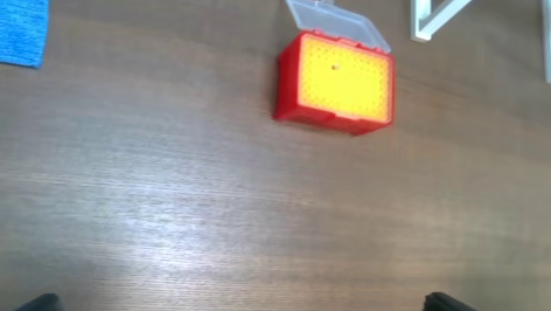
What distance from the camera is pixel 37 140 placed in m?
0.331

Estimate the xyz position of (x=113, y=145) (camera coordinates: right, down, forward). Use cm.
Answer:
(-16.1, -1.0, 36.2)

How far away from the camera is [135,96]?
1.249ft

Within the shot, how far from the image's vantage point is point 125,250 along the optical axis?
349 millimetres

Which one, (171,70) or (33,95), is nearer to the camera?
(33,95)

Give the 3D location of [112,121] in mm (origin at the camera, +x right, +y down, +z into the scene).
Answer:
(-163, -35, 365)

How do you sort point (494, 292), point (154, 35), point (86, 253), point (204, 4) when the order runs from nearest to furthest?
point (86, 253), point (154, 35), point (204, 4), point (494, 292)

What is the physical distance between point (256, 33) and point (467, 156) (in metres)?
0.363

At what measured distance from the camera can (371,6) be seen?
55.6cm

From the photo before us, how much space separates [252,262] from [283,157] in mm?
126

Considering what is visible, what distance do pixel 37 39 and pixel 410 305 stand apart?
525mm

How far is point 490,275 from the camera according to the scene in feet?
1.877

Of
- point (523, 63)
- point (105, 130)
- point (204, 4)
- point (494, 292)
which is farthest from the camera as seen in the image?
point (523, 63)

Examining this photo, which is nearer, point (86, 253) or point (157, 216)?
point (86, 253)

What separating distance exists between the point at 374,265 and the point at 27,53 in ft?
1.476

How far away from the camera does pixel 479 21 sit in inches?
25.86

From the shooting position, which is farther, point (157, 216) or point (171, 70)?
point (171, 70)

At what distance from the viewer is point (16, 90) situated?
0.330 metres

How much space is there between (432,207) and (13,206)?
1.658 feet

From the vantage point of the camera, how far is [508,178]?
2.055 ft

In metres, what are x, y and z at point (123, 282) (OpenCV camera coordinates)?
(-0.146, 0.121, 0.342)

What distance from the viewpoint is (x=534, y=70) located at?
2.304 feet

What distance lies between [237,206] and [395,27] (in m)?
0.353
